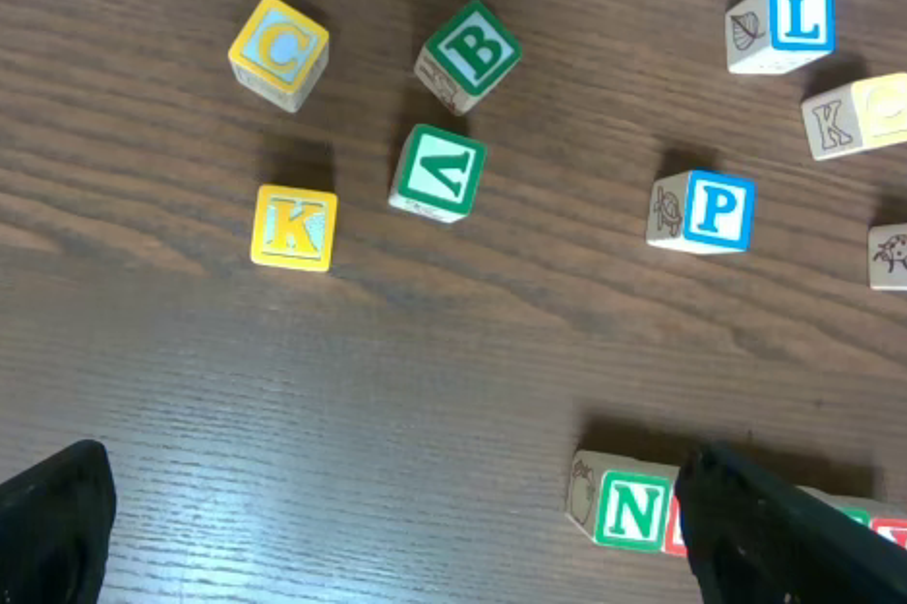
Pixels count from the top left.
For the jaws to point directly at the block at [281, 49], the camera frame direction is up.
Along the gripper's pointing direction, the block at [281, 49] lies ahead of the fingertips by 18.2 cm.
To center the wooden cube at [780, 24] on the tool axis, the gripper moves 16.8 cm to the right and 4.4 cm up.
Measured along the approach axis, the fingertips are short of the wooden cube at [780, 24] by 21.4 cm.
